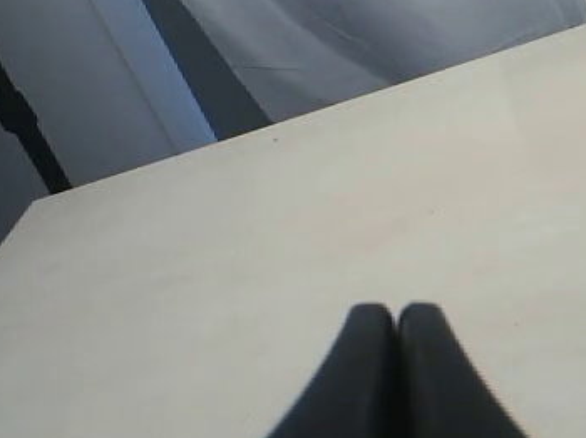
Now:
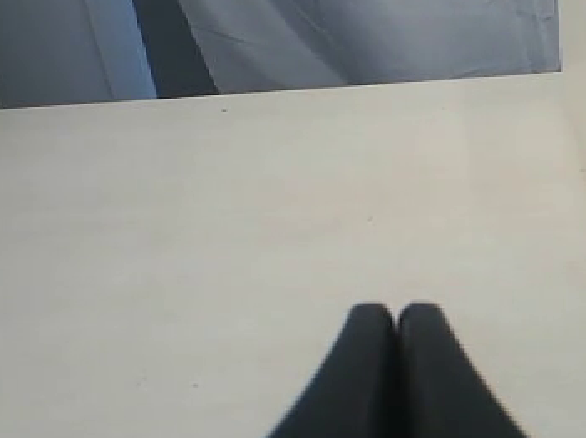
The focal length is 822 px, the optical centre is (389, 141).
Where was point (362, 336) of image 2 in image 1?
on the gripper
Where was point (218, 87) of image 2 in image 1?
[271, 118]
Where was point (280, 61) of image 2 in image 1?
[323, 79]
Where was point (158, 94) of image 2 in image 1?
[217, 138]
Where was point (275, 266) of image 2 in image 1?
[350, 279]
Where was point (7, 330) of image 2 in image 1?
[114, 395]
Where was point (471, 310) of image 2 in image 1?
[548, 279]
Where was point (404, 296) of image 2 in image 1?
[479, 280]
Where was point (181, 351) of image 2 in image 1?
[277, 380]
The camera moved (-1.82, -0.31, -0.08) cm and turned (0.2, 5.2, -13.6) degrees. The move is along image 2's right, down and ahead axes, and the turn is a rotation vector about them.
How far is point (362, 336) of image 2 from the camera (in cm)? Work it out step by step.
Same point in image 1: it moves with the camera, so can't triangulate
Depth by eye ≈ 10.4 cm
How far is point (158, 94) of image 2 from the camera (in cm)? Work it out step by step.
Same point in image 1: (217, 138)
Lens distortion: small
Without the rotation = (217, 138) rotated by (-0.2, -5.2, 13.6) degrees = (144, 91)
Parallax in x = 144 - 158 = -14 px
Pixels from centre = 144 - 389 = -245 px
Depth = (focal length × move right - pixels from centre × move ahead) / parallax = (822 × (-1.82) - (-245) × (-0.08)) / (-14) = (-1496.04 - 19.6) / (-14) = -1515.64 / (-14) = 108.3 cm
